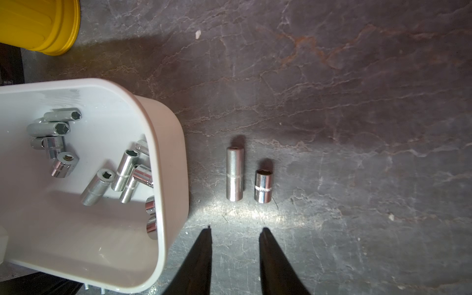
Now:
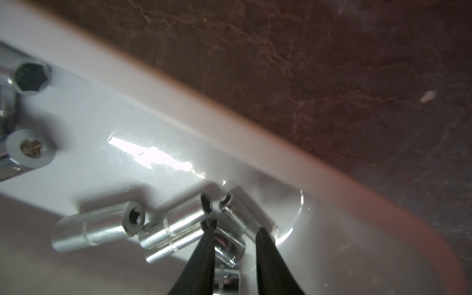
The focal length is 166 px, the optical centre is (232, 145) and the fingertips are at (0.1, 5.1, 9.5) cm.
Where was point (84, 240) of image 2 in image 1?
[93, 195]
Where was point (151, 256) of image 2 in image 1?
[123, 198]
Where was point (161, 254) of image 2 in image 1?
[127, 194]
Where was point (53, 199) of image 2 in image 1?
[80, 186]
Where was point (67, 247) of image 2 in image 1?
[89, 201]
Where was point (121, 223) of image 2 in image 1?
[101, 179]
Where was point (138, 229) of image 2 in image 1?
[110, 180]
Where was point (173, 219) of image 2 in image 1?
[121, 168]
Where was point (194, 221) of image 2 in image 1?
[128, 164]
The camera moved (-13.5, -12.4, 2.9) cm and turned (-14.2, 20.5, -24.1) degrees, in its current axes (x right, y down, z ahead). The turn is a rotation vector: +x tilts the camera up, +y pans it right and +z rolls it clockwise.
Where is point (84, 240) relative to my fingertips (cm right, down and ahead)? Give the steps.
In image 1: (93, 195)
Lens distortion: small
With the camera's turn undone = (93, 195) rotated by (14.2, -20.5, 24.1) degrees = (-65, 57)
Parallax in y = 57 - 240 = -183 px
Pixels from centre = 57 - 145 = -88 px
Depth = (focal length · move down - pixels from centre · move ahead) / parallax = (166 · (-12.4) - (-88) · 2.9) / (-183) = (-2058.4 - (-255.2)) / (-183) = -1803.2 / (-183) = 9.9 cm
Right of the camera ≈ -8.9 cm
Down from the camera ≈ 5.3 cm
Offset = (right, down, depth) - fingertips = (-8.9, 5.3, 9.9) - (0.1, 5.1, 9.5) = (-9.0, 0.2, 0.4) cm
Is that point where the fingertips would close? no
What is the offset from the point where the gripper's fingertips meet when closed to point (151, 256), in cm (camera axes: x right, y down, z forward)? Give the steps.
In image 1: (123, 198)
Lens distortion: small
With the camera's turn undone = (123, 198) rotated by (14.2, -20.5, 24.1) degrees = (0, 85)
Parallax in y = 85 - 256 = -171 px
Pixels from centre = 85 - 145 = -60 px
Depth = (focal length · move down - pixels from centre · move ahead) / parallax = (166 · (-12.4) - (-60) · 2.9) / (-171) = (-2058.4 - (-174)) / (-171) = -1884.4 / (-171) = 11.0 cm
Right of the camera ≈ -5.4 cm
Down from the camera ≈ 6.9 cm
Offset = (right, down, depth) - fingertips = (-5.4, 6.9, 11.0) - (0.1, 5.1, 9.5) = (-5.5, 1.8, 1.5) cm
Is that point where the fingertips would close? no
